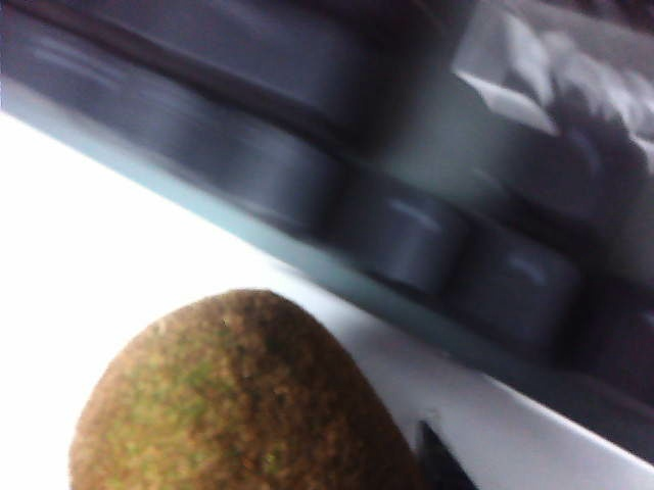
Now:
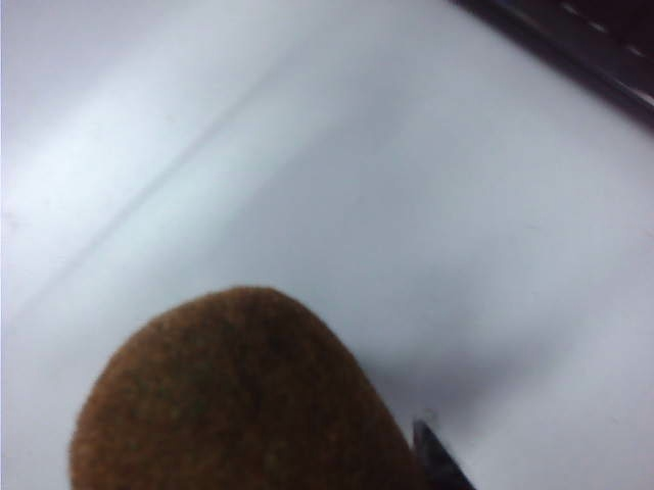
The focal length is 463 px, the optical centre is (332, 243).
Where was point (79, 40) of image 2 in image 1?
out of view
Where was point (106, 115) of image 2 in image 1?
out of view
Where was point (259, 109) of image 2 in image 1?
out of view
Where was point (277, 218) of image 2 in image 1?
out of view
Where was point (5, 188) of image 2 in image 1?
out of view
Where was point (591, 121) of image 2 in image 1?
[248, 249]
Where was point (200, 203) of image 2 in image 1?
out of view
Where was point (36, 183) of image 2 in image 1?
out of view
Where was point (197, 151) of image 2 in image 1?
out of view
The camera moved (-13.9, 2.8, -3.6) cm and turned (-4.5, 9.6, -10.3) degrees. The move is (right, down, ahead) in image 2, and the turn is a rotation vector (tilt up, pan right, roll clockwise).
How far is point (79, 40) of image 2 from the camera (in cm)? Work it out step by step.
Match in image 1: out of view, so can't triangulate
Depth by eye ≈ 18.0 cm
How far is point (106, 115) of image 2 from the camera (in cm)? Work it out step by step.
Match in image 1: out of view, so can't triangulate
Depth by eye ≈ 17.7 cm
